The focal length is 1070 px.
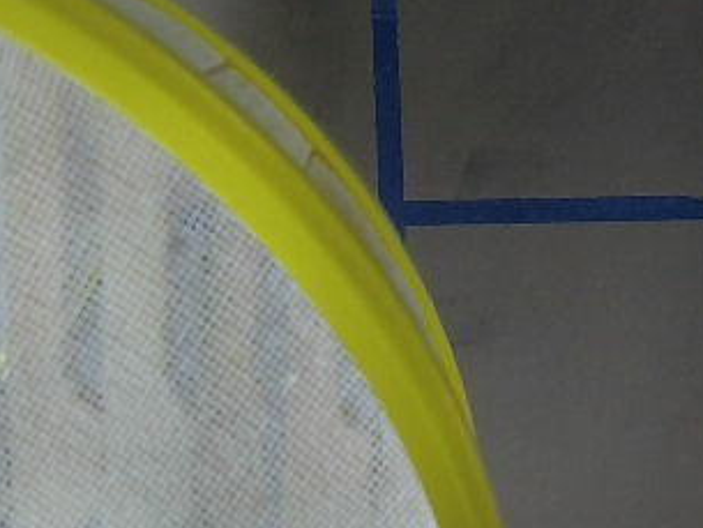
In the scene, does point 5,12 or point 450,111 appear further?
point 450,111

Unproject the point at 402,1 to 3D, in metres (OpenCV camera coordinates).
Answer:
(0.020, -0.101, 0.409)

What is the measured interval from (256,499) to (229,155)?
3.24 inches

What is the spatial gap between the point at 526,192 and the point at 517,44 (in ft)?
0.19

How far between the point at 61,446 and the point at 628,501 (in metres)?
0.29

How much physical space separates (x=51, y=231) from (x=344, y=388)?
7.3cm

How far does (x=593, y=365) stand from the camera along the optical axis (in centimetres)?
43.4

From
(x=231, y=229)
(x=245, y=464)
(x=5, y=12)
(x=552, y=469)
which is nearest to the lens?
(x=5, y=12)

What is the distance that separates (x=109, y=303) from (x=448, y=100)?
9.09 inches

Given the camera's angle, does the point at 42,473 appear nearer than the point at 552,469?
Yes

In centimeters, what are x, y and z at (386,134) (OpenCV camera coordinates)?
(1.4, -5.1, 42.1)

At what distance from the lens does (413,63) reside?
16.29 inches

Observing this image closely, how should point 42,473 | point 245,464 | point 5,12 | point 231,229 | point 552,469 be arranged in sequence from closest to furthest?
point 5,12 → point 231,229 → point 245,464 → point 42,473 → point 552,469

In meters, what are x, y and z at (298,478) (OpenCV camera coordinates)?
(-0.009, 0.036, 0.180)

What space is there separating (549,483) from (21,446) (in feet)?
0.91

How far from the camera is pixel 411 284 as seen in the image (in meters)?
0.15

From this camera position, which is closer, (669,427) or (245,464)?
(245,464)

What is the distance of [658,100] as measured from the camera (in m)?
0.41

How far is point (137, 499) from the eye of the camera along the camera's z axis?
0.21 metres

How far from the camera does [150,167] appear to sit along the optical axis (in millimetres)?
184

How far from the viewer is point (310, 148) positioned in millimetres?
141

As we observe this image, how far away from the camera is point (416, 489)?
17.5 centimetres

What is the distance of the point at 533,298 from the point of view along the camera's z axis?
1.410ft
